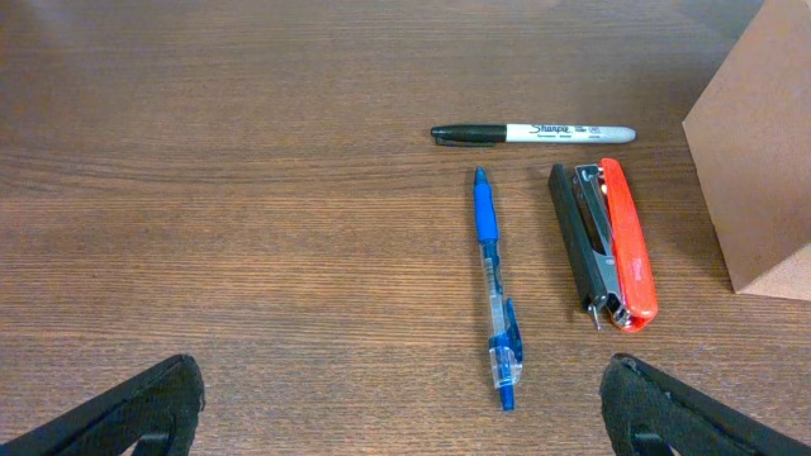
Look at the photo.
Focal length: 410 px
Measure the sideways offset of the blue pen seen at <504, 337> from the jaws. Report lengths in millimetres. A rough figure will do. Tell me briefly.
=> From here, 49 mm to the right.
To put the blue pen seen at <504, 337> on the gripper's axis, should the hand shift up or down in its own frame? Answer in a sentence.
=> Shift down.
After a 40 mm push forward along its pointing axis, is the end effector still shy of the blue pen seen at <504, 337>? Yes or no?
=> Yes.
